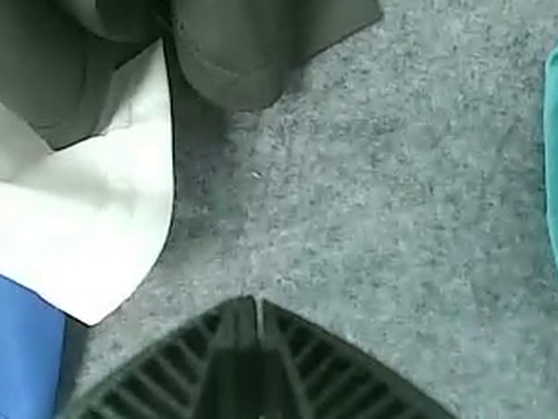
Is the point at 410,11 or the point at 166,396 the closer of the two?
the point at 166,396

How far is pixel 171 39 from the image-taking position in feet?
0.914

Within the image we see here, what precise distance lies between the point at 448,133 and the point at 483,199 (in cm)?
2.5

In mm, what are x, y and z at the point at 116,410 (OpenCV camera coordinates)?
(-20, 25, 105)

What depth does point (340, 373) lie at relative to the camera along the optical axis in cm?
11.4

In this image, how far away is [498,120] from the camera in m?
0.272

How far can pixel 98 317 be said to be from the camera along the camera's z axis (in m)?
0.244

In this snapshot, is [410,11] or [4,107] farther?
[410,11]

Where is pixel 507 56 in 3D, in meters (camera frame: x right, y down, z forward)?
(0.076, -0.051, 0.273)

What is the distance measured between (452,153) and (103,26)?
0.397 feet

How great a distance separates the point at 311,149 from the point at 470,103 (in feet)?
0.183

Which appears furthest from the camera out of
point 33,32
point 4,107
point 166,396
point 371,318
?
point 371,318

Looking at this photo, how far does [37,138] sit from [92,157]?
0.017m

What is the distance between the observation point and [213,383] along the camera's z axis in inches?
4.62

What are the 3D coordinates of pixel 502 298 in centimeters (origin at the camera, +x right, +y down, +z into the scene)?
(7.2, 2.9, 26.7)

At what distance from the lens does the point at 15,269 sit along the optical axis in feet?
0.760

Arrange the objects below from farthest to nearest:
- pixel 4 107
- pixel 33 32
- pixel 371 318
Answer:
pixel 371 318, pixel 4 107, pixel 33 32

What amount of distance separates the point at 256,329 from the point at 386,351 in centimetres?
15.1

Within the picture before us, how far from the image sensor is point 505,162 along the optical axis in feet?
0.886

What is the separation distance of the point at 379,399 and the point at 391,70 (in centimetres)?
18.7

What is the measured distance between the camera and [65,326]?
0.273 metres

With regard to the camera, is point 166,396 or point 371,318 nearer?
point 166,396

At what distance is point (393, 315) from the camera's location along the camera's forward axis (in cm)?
27.1
